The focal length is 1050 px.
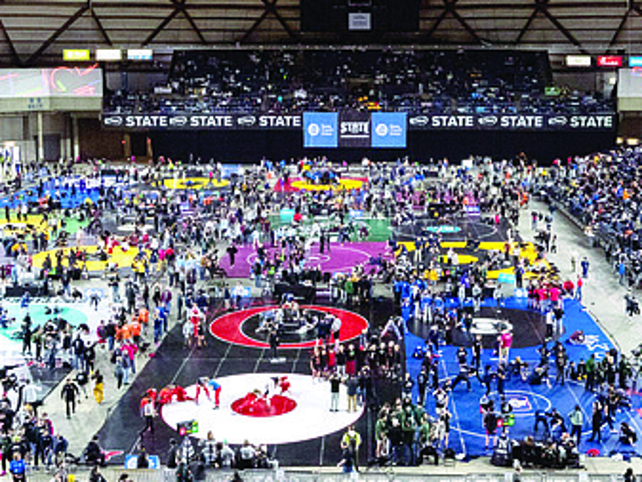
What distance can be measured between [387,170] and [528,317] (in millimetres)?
36649

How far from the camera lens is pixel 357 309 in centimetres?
3779

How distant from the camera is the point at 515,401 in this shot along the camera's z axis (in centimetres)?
2845

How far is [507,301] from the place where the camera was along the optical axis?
39328 mm

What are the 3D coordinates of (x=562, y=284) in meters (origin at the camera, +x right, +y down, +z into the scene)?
(9.12, 1.65, 40.05)

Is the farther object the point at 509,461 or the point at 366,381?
the point at 366,381

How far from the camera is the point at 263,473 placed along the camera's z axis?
871 inches

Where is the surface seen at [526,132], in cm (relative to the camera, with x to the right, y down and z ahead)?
(1503, -795, 7746)

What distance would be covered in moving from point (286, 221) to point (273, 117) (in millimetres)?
23844

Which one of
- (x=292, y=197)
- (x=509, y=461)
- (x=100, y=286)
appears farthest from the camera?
(x=292, y=197)

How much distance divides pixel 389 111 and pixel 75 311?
43.8 metres

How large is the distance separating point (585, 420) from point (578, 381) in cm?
327

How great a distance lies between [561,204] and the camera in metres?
59.8

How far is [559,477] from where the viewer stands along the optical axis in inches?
861

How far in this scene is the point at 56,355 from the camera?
104 ft

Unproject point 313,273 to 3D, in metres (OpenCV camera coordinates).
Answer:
(-0.30, 1.25, 40.41)

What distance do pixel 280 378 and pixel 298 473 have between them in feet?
26.0

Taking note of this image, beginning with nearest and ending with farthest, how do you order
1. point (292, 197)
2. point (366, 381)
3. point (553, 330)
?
point (366, 381), point (553, 330), point (292, 197)

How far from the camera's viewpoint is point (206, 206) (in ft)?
189

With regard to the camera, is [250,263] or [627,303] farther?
[250,263]

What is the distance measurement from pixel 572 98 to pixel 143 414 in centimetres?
5930

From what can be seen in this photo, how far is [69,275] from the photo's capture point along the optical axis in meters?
40.9

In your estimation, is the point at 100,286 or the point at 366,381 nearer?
the point at 366,381
